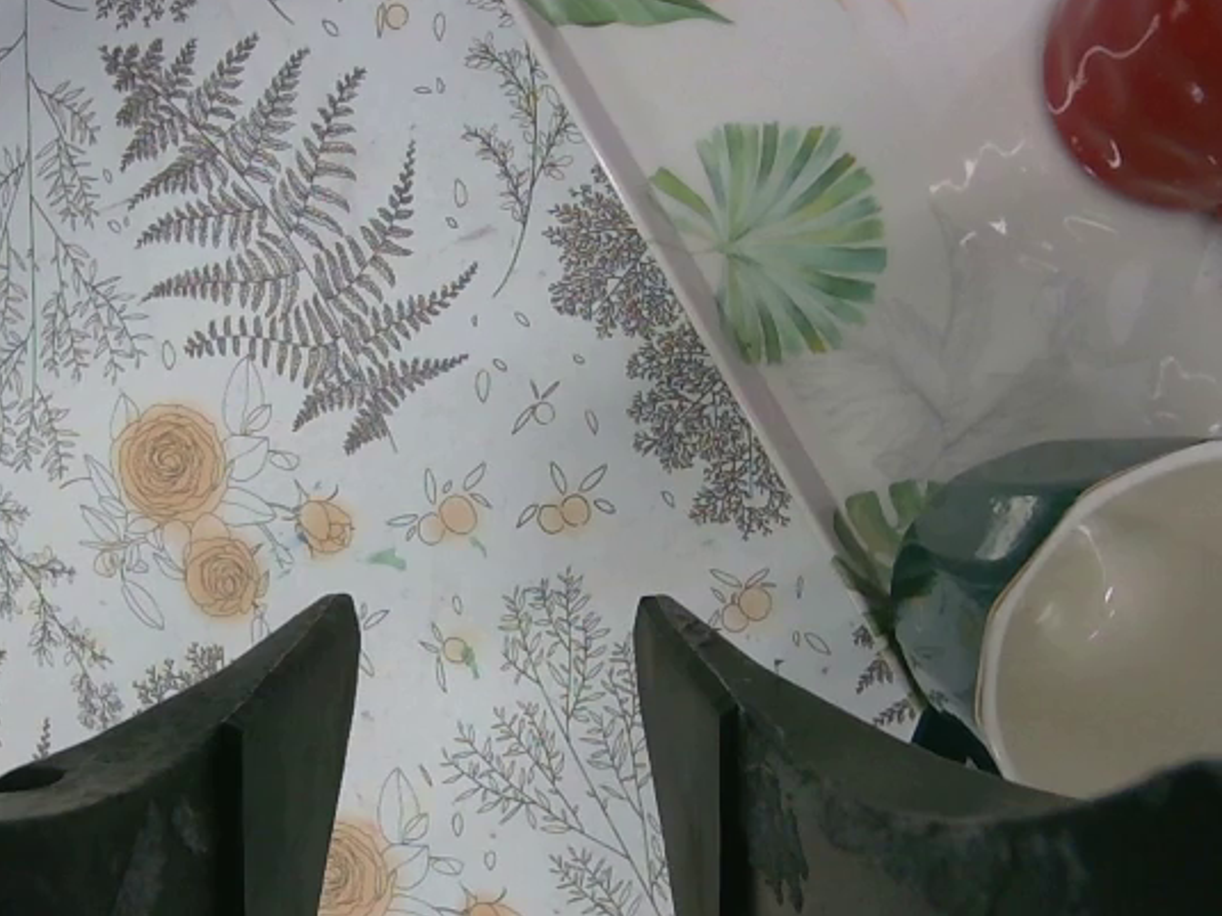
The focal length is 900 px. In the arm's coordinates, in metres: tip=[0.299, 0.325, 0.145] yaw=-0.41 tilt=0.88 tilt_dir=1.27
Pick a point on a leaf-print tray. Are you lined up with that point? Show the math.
Leaf-print tray: pixel (919, 295)
Where the gripper would land if it went straight down: (554, 565)
Error right in the picture ≈ 0.106 m
Error up in the picture ≈ 0.078 m
Picture right, in the arm's axes = (cos(yaw), sin(yaw)) = (cos(-0.41), sin(-0.41)) = (0.917, -0.399)
Picture up, in the arm's axes = (-sin(yaw), cos(yaw)) = (0.399, 0.917)
Move = error right × picture right + error up × picture up = 0.106 × (0.917, -0.399) + 0.078 × (0.399, 0.917) = (0.128, 0.029) m
New position = tip + move = (0.299, 0.325) + (0.128, 0.029) = (0.427, 0.354) m
Distance to move = √(0.128² + 0.029²) = 0.131 m
Lined up (within 0.02 m)? 0.131 ≥ 0.02, so no
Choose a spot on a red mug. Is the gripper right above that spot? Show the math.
Red mug: pixel (1134, 55)
Where the gripper would land if it went straight down: (554, 565)
Error right in the picture ≈ 0.138 m
Error up in the picture ≈ 0.119 m
Picture right, in the arm's axes = (cos(yaw), sin(yaw)) = (cos(-0.41), sin(-0.41)) = (0.917, -0.399)
Picture up, in the arm's axes = (-sin(yaw), cos(yaw)) = (0.399, 0.917)
Move = error right × picture right + error up × picture up = 0.138 × (0.917, -0.399) + 0.119 × (0.399, 0.917) = (0.174, 0.054) m
New position = tip + move = (0.299, 0.325) + (0.174, 0.054) = (0.473, 0.379) m
Distance to move = √(0.174² + 0.054²) = 0.182 m
Lined up (within 0.02 m)? 0.182 ≥ 0.02, so no
